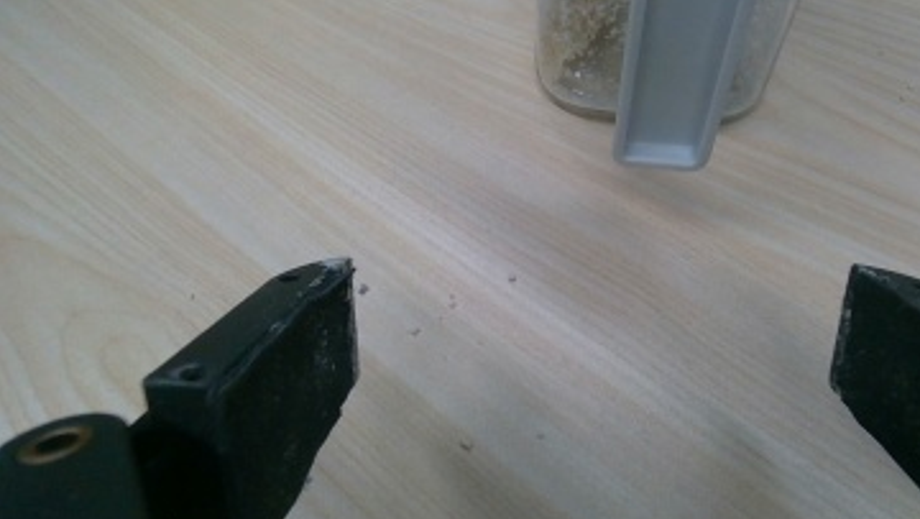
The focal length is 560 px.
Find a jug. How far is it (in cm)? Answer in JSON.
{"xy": [665, 6], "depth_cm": 10.5}
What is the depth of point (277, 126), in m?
0.17
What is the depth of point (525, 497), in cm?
11.2
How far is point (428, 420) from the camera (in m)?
0.12
